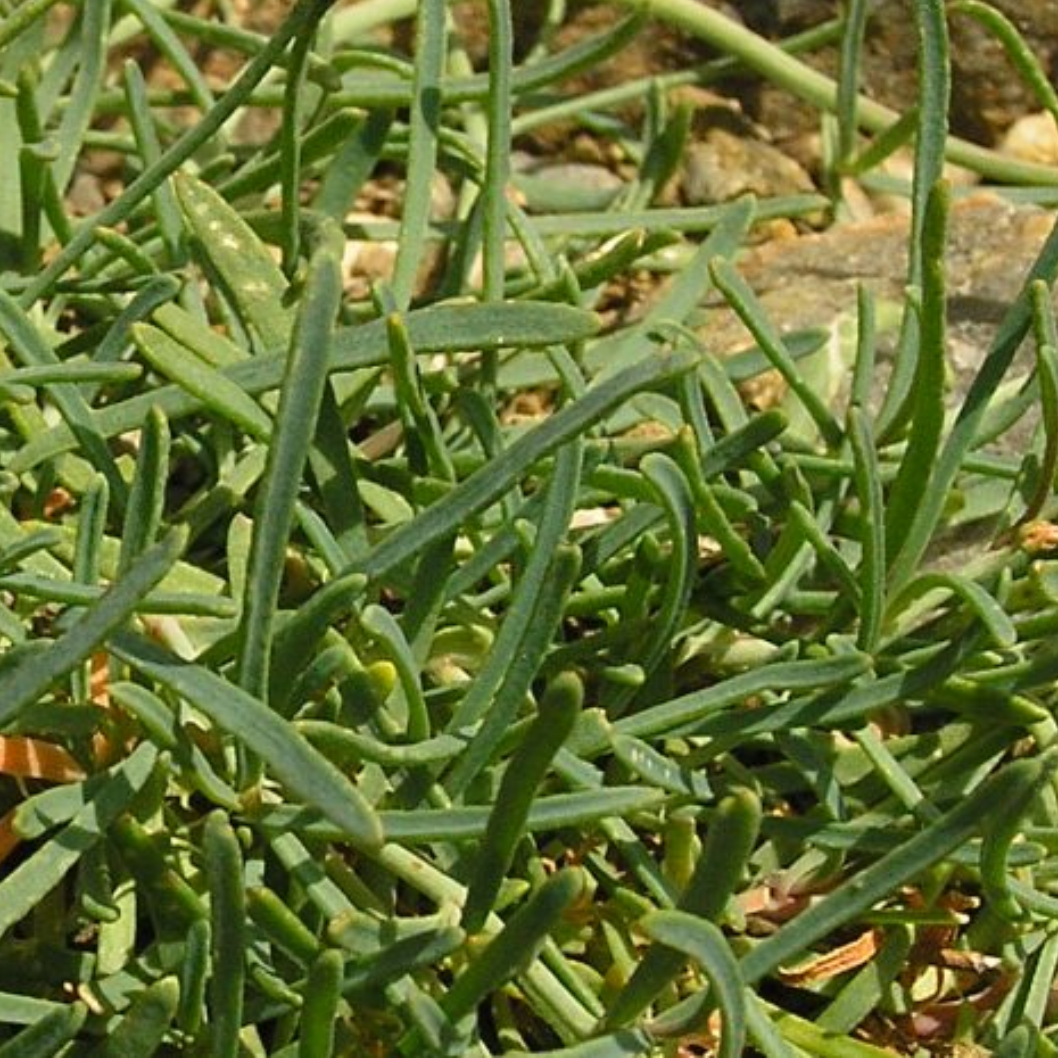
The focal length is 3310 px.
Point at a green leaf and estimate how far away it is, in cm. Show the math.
Pixel: (287, 467)
Endpoints: (246, 685), (333, 244)
Size in pixels = sqrt((333 - 246)^2 + (685 - 244)^2) = 449 px
Real size ≈ 3.4 cm
Depth = focal length * real size / size in pixels = 3310 * 3.4 / 449 = 25.1 cm
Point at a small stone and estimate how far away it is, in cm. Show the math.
Pixel: (738, 169)
Endpoints: (685, 167), (813, 180)
Size in pixels = sqrt((813 - 685)^2 + (180 - 167)^2) = 129 px
Real size ≈ 1.5 cm
Depth = focal length * real size / size in pixels = 3310 * 1.5 / 129 = 38.5 cm
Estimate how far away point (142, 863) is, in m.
0.27
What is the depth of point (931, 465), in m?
0.28
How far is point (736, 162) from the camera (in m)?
0.38
